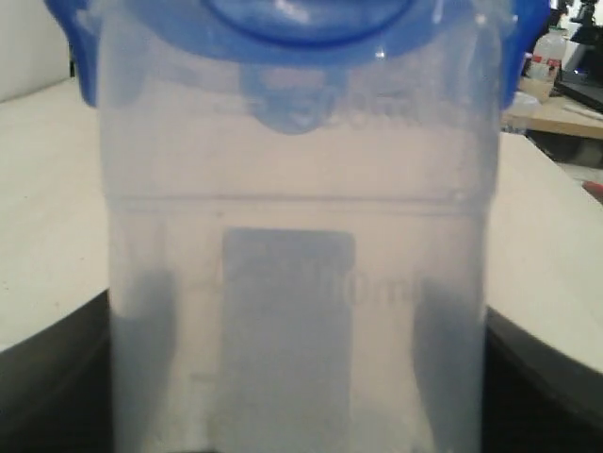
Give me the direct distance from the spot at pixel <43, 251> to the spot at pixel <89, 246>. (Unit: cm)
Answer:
About 2.6 centimeters apart.
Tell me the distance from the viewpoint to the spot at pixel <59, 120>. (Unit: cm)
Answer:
50.8 centimeters.
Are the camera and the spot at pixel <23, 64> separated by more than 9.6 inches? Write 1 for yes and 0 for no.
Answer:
1
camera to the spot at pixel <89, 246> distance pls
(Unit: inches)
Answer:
Roughly 12.1 inches.
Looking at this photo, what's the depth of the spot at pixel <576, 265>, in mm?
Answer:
Depth: 365 millimeters.
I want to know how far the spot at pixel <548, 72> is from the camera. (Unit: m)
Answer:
I'd estimate 1.040 meters.
